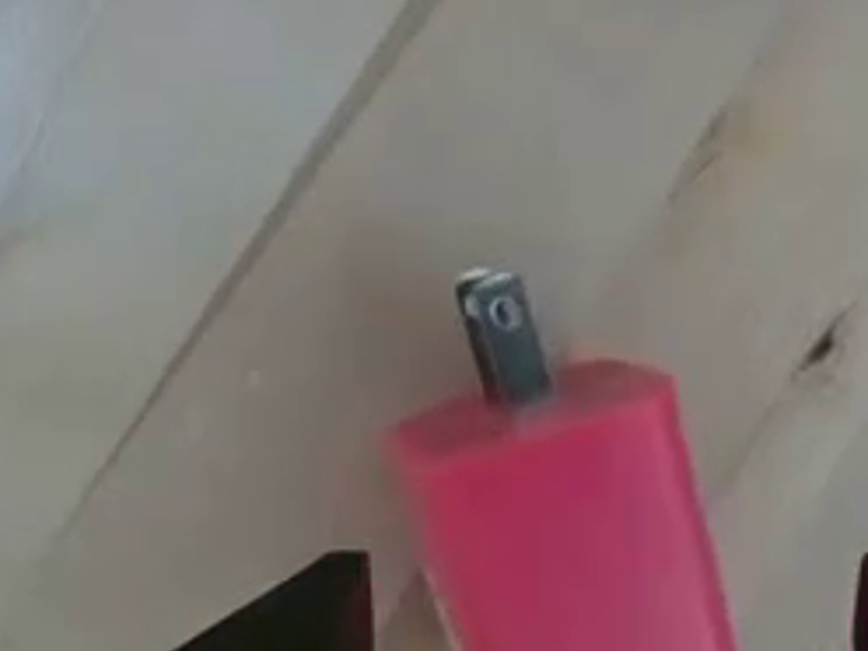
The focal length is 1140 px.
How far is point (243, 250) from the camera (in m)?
0.148
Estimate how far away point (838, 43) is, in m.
0.162
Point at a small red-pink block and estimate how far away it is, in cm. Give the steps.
Pixel: (565, 572)
Opposite edges: (420, 543), (692, 463)
Apparent size = √((692 - 420)² + (543 - 463)²) = 284 px
Actual size ≈ 3.3 cm
Distance = focal length × actual size / apparent size = 1140 × 3.3 / 284 = 13.2 cm
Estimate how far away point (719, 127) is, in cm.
16.0
